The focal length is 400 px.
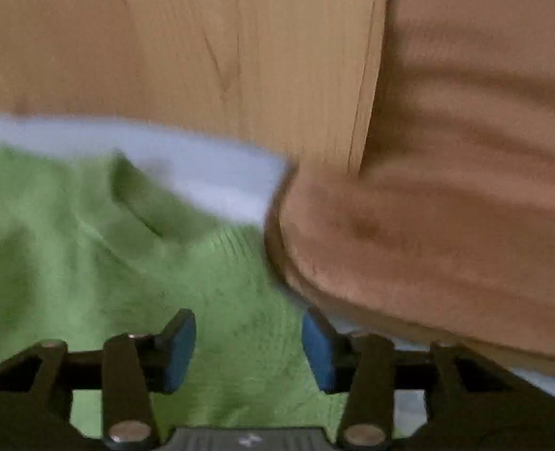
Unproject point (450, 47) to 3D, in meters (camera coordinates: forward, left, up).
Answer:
(0.243, -0.124, 0.126)

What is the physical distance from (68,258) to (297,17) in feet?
0.723

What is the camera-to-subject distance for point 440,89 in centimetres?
26.2

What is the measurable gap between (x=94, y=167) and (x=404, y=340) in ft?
0.794

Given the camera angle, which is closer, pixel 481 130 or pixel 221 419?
pixel 221 419

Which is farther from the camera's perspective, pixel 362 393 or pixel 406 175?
pixel 406 175

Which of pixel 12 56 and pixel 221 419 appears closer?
pixel 221 419

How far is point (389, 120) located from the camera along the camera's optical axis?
0.281 m

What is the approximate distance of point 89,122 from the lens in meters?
0.326

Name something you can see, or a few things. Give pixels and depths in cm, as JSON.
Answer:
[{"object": "sweater", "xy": [70, 228], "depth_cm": 22.9}, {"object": "brown cushion", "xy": [496, 202], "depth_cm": 29.3}]

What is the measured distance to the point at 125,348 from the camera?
85 mm

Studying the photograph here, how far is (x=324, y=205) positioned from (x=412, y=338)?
121 millimetres

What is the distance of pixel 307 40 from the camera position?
0.260 m

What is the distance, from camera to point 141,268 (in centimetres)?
21.9

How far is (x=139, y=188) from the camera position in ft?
0.884

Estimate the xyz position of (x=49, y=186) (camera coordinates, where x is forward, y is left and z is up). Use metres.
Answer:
(0.251, 0.163, 0.028)

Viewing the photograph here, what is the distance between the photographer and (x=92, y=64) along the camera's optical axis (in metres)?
0.295

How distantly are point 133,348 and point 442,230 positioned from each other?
0.246 metres
